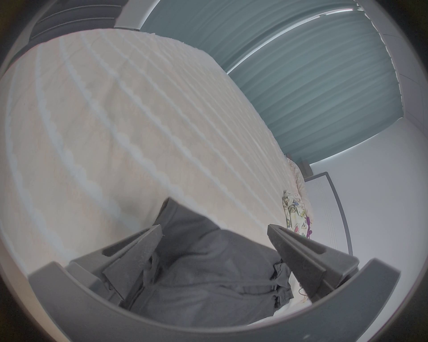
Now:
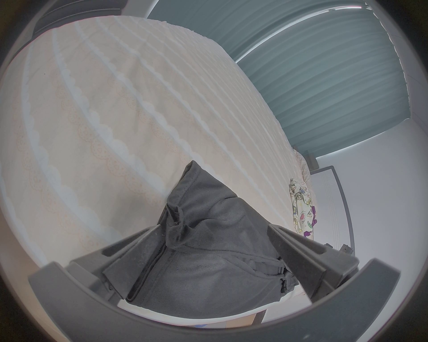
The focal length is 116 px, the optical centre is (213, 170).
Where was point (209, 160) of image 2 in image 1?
[190, 190]
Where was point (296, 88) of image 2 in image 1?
[288, 97]
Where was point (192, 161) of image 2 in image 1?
[169, 199]
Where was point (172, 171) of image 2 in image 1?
[148, 209]
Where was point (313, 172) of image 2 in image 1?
[308, 179]
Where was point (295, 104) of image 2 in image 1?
[287, 112]
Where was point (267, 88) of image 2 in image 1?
[259, 98]
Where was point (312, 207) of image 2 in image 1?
[307, 218]
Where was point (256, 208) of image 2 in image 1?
[243, 232]
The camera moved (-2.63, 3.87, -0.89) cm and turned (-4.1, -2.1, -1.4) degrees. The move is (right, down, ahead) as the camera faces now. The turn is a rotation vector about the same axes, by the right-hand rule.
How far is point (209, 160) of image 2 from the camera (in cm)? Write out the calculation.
In image 1: (190, 190)
Lens distortion: small
With the camera's turn undone = (190, 190) rotated by (4.1, 2.1, 1.4) degrees = (194, 181)
Shift in y = 181 - 160 = 21 px
Pixels from centre = 181 - 170 = 11 px
Depth = (focal length * move down - pixels from centre * move ahead) / shift = (116 * 3.87 - 11 * (-0.89)) / 21 = (448.92 - (-9.79)) / 21 = 458.71 / 21 = 21.8 cm
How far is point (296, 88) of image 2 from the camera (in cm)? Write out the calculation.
In image 1: (288, 97)
Lens distortion: too large to triangulate
Estimated depth ≈ 100.4 cm
